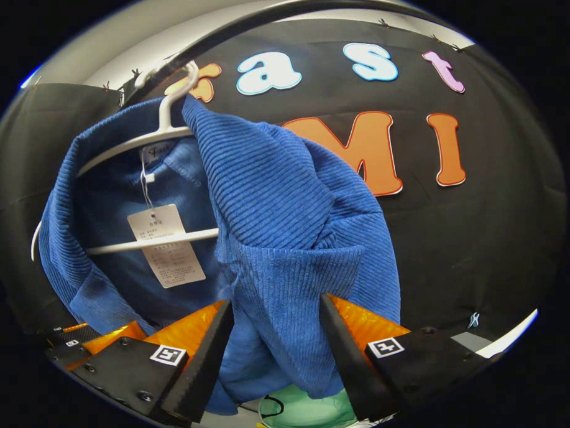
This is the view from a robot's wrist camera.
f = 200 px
Between the paper tag at (168, 244) and the surface at (401, 103), which is at greater depth? -> the surface at (401, 103)
Estimate, in the real 3D scene, the distance from the jacket at (291, 223) to the paper tag at (168, 244). -> 0.109 metres
distance camera the jacket at (291, 223) -> 0.133 metres
I'm trying to figure out if the surface at (250, 224) or the surface at (215, 350) is closer to the camera. Which? -> the surface at (215, 350)
the depth at the surface at (225, 155)? -> 0.122 metres
